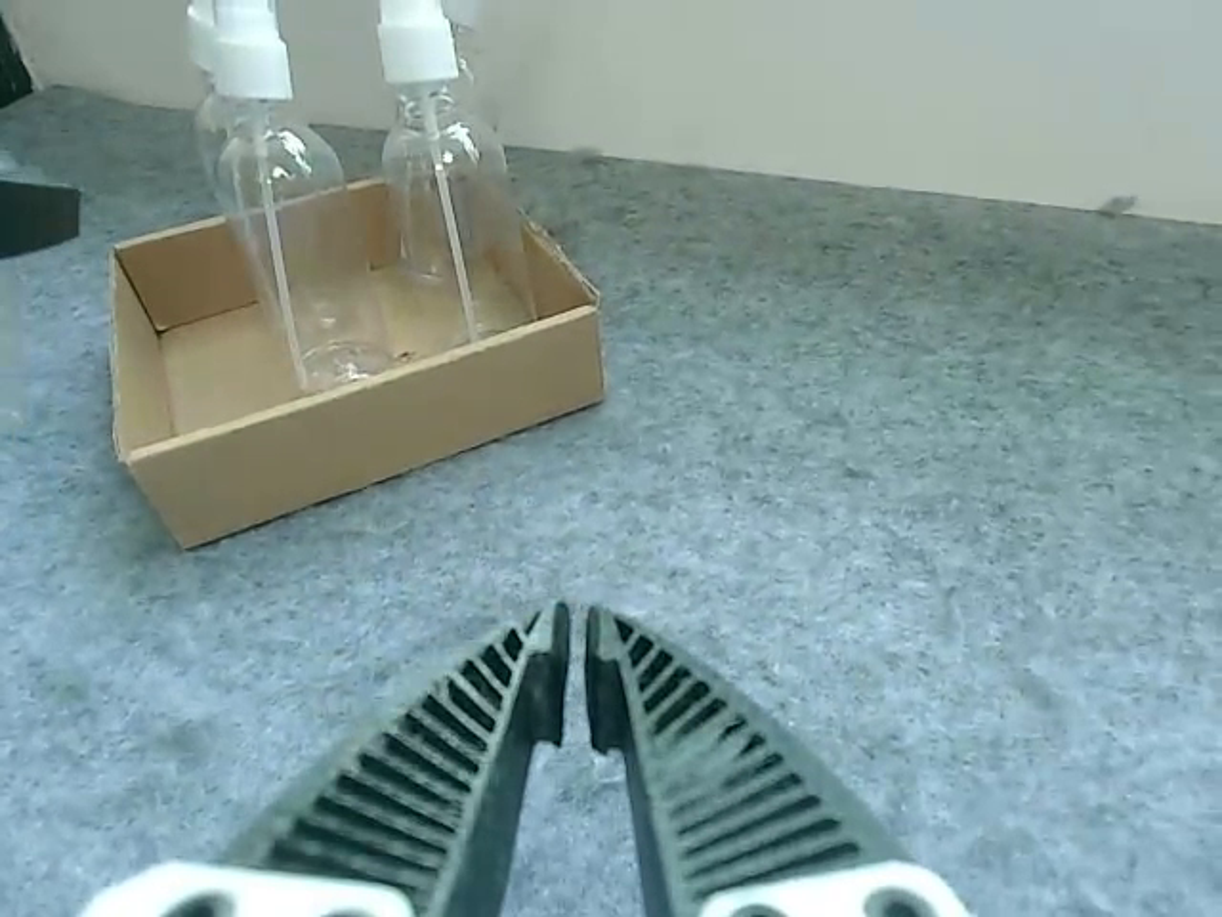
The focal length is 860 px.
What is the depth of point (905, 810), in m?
0.199
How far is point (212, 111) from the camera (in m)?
0.281
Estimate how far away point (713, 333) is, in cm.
34.7
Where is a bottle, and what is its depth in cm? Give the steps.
Position in the image: (281, 190)
Opposite edges: (227, 214), (340, 169)
Size in the image = sqrt((340 - 227)**2 + (214 - 169)**2) = 122 px
Real size ~ 4.1 cm
Depth = focal length * real size / size in the image = 860 * 4.1 / 122 = 28.9 cm
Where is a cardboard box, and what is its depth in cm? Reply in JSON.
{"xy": [222, 444], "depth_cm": 25.6}
